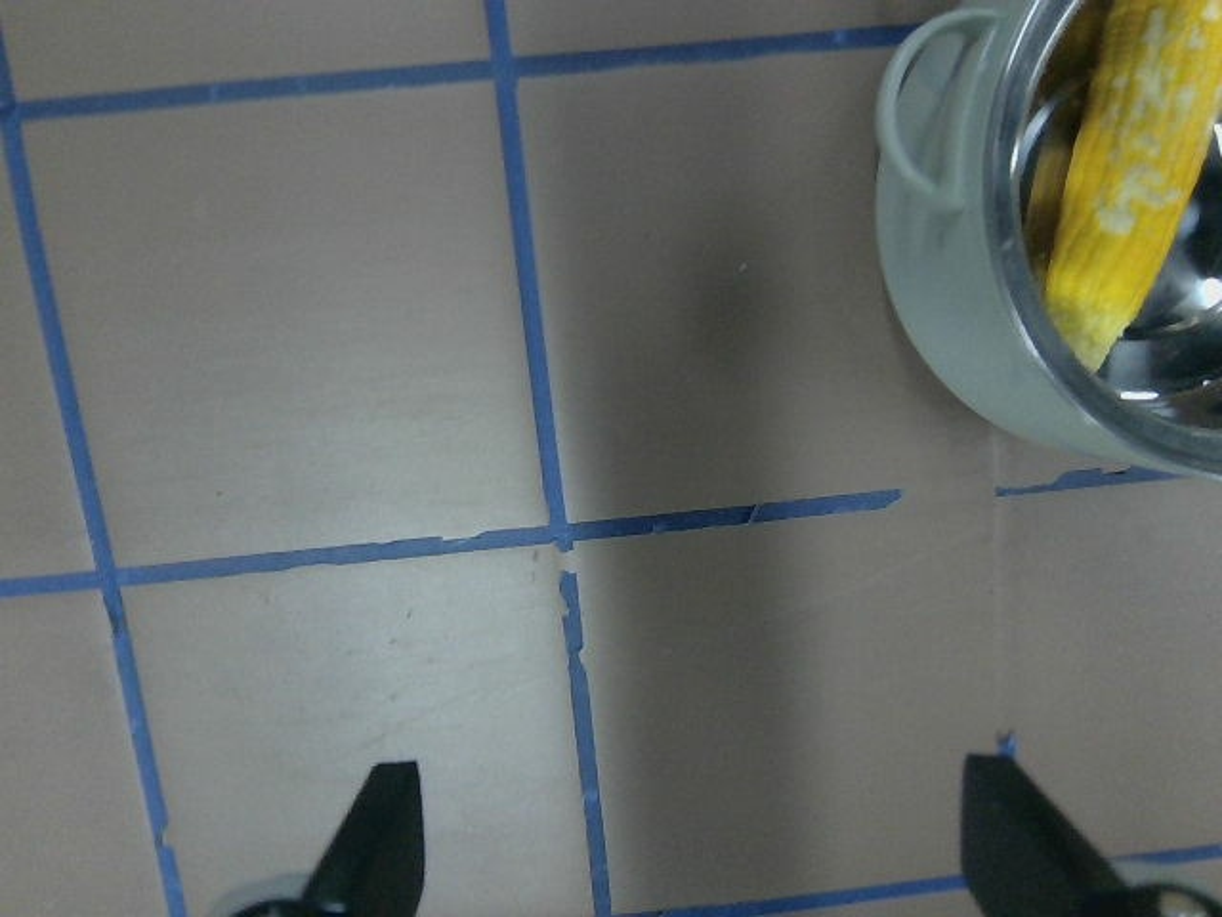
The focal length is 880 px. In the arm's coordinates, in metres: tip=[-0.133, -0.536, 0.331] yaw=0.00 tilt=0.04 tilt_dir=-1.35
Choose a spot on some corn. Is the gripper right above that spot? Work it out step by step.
Corn: at (1152, 106)
Going straight down, the gripper lands at: (634, 481)
Error right in the image ≈ 0.231 m
Error up in the image ≈ 0.180 m
Image right, in the arm's axes = (cos(yaw), sin(yaw)) = (cos(0.00), sin(0.00)) = (1.000, 0.000)
Image up, in the arm's axes = (-sin(yaw), cos(yaw)) = (0.000, 1.000)
Move = error right · image right + error up · image up = 0.231 · (1.000, 0.000) + 0.180 · (0.000, 1.000) = (0.231, 0.180) m
Goal = tip + move = (-0.133, -0.536) + (0.231, 0.180) = (0.098, -0.356) m
Length of the move = √(0.231² + 0.180²) = 0.293 m
Lined up (within 0.02 m)? 0.293 ≥ 0.02, so no
